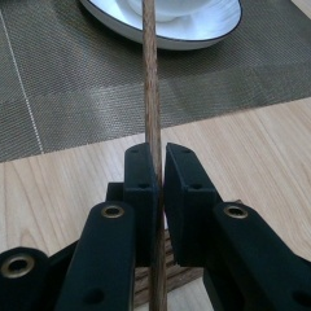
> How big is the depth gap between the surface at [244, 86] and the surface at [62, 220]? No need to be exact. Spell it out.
Twelve centimetres.
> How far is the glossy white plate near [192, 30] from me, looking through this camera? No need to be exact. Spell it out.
Thirty centimetres.
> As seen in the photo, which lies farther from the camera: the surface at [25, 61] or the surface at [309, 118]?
The surface at [309, 118].
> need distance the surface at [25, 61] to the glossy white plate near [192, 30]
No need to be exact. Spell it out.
Seventeen centimetres.
